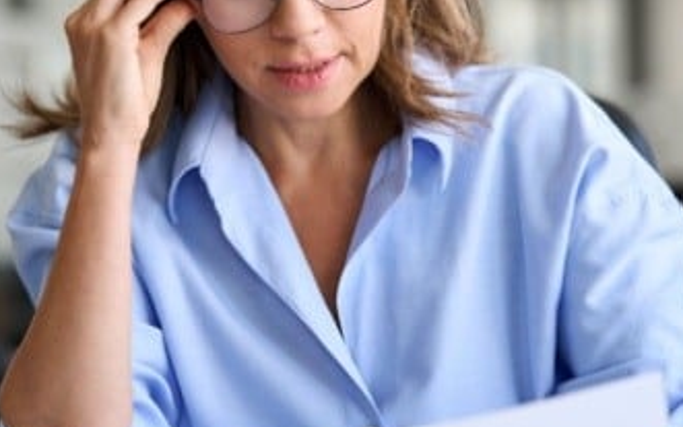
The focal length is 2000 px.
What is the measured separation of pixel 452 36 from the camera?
1.74m

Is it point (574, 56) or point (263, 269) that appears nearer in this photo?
point (263, 269)

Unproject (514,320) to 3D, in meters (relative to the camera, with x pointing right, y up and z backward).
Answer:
(0.14, -0.09, -1.61)

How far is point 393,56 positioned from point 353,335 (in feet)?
0.80

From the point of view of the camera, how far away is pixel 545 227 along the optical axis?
157cm

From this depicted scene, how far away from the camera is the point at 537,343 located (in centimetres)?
158

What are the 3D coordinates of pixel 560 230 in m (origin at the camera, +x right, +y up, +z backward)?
(0.17, -0.01, -1.55)

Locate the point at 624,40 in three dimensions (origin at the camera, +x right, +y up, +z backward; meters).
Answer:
(1.45, 0.89, -10.18)

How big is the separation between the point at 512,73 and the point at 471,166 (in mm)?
107

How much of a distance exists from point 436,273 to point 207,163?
0.21 m

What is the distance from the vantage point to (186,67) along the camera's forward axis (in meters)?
1.77

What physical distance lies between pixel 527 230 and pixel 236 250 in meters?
0.24

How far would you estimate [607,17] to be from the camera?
10.1 m

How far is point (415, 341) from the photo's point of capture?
5.24ft

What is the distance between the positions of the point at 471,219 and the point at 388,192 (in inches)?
2.8

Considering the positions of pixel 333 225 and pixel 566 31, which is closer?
pixel 333 225

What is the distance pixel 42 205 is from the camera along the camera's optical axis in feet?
5.43

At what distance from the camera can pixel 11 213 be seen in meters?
1.69

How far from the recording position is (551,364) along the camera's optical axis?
1.59 m

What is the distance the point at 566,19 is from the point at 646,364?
8451mm
